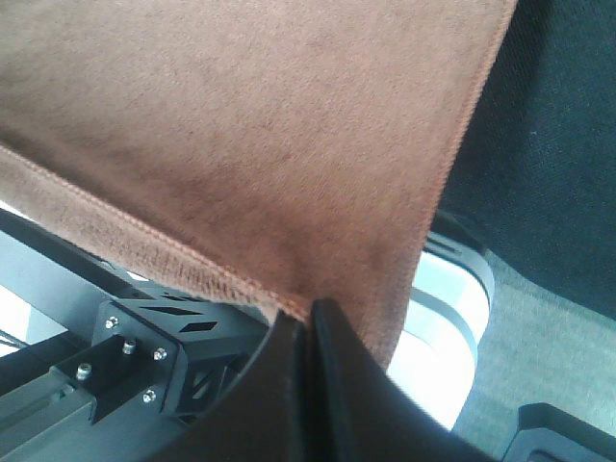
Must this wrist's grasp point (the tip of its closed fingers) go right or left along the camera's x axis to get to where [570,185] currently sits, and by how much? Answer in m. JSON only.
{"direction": "right", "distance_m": 0.140}

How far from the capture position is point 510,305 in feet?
3.48

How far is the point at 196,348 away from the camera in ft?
1.28

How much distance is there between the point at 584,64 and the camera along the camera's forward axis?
0.818 ft

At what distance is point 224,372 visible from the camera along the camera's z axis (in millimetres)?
440

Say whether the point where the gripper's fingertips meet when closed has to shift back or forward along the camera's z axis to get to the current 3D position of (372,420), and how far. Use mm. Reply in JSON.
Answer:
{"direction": "back", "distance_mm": 50}

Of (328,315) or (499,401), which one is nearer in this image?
(328,315)

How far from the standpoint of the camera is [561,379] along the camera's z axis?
1050 mm

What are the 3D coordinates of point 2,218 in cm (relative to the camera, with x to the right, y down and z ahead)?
(-31.7, 0.4, 50.4)

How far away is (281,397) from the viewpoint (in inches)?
3.02

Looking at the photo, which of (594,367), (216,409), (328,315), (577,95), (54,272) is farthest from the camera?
(594,367)

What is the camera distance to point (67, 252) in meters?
0.50

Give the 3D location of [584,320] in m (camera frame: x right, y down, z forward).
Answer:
(0.575, 0.219, 1.011)

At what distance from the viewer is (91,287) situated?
0.47 m

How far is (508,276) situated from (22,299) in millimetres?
913

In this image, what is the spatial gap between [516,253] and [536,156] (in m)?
0.06

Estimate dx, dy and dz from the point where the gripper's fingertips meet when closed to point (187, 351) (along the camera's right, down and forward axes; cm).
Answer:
(-9.5, 7.6, 25.9)

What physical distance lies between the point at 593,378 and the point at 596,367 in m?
0.03

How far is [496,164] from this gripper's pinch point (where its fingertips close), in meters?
0.20

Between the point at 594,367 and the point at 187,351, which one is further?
the point at 594,367

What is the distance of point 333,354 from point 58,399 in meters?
0.31

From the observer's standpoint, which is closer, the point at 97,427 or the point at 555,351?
the point at 97,427

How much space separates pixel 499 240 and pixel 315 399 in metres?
0.21

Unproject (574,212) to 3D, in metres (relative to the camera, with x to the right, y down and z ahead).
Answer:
(0.143, -0.001, 0.262)

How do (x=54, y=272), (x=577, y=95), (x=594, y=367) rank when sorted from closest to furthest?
(x=577, y=95) < (x=54, y=272) < (x=594, y=367)

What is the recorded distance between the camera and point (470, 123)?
27.7 centimetres

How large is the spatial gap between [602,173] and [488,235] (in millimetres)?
65
